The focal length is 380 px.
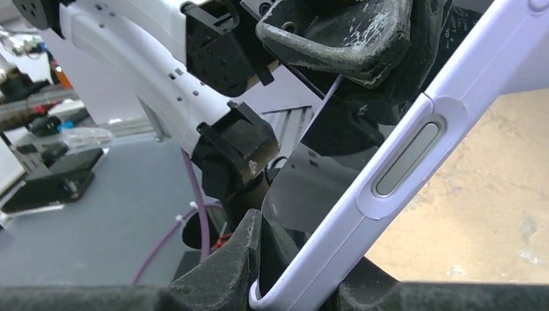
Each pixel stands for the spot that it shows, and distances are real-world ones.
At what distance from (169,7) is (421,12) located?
24.9 centimetres

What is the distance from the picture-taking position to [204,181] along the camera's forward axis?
0.412 m

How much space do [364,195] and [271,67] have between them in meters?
0.230

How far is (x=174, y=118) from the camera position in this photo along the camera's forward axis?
40.1 centimetres

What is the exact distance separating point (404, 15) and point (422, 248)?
33.9 centimetres

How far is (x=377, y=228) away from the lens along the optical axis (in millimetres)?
72

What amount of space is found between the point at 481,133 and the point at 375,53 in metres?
0.497

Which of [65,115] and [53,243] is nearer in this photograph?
[53,243]

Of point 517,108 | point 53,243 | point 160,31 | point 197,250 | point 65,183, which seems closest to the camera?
point 160,31

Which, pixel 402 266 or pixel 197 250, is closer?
pixel 402 266

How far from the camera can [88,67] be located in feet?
3.077

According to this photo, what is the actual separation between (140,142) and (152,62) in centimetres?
42.0

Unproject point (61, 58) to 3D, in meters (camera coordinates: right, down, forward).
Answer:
(-0.523, -0.238, 0.959)

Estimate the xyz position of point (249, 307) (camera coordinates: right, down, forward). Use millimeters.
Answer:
(-6, 39, 94)

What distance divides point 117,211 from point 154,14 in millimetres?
371

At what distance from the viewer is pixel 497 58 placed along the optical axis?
2.46 inches

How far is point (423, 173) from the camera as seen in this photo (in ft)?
0.223

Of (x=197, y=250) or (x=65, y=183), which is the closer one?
(x=197, y=250)

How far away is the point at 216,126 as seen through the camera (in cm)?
39.1

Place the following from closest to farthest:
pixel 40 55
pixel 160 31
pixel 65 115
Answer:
pixel 160 31 < pixel 65 115 < pixel 40 55

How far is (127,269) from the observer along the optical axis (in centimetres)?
47.5

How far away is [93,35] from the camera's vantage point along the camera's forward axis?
40.0 centimetres

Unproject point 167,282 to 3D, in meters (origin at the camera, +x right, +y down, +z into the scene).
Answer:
(-0.125, 0.149, 0.435)
